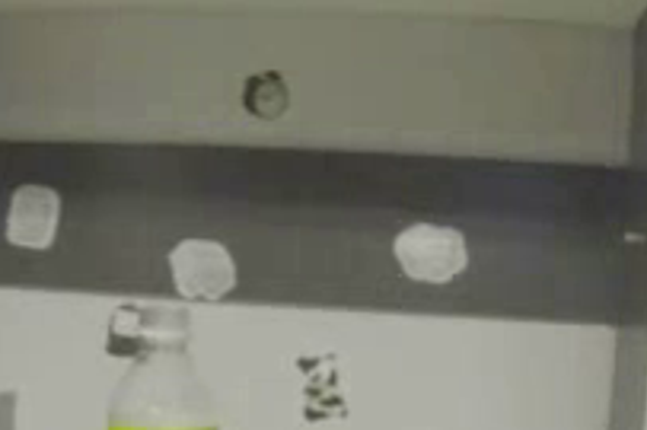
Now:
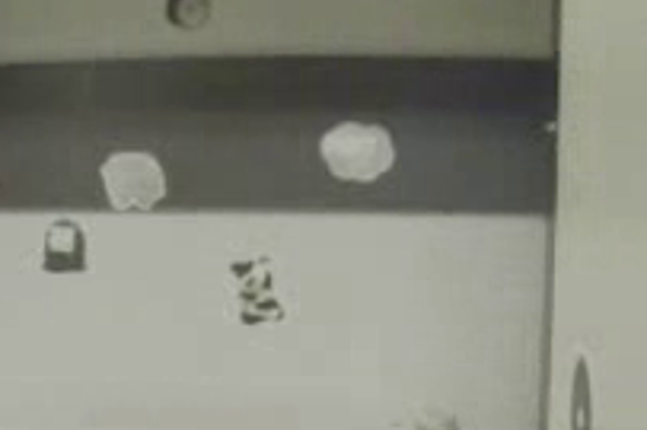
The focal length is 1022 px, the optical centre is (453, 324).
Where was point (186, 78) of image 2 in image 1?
[262, 168]
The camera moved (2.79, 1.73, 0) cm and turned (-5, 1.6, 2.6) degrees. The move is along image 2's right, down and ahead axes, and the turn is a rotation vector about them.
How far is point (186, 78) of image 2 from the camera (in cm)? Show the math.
In image 1: (262, 168)
Lens distortion: too large to triangulate
Depth by eye ≈ 67.8 cm
